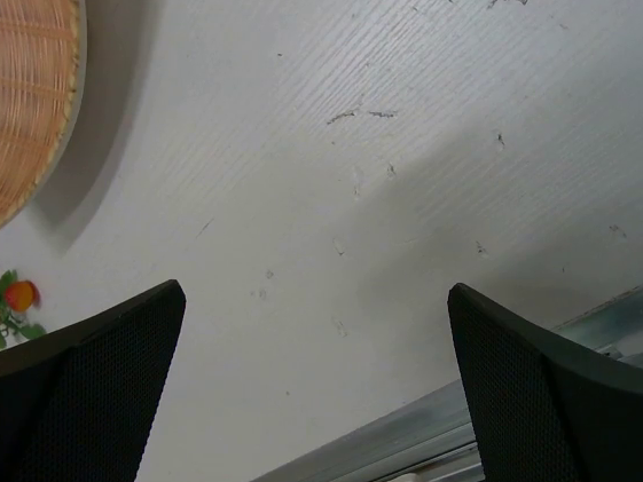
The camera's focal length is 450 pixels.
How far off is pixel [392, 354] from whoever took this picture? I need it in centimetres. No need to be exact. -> Somewhere near 24 cm.
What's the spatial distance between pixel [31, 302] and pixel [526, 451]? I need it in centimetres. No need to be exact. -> Looks like 43 cm.
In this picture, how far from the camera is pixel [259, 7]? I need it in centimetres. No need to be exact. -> Close to 22 cm.
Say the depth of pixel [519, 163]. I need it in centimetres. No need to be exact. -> The camera is 19 cm from pixel [519, 163].
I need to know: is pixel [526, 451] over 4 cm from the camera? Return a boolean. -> true
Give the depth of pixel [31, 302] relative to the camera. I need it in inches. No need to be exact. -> Estimated at 16 in.
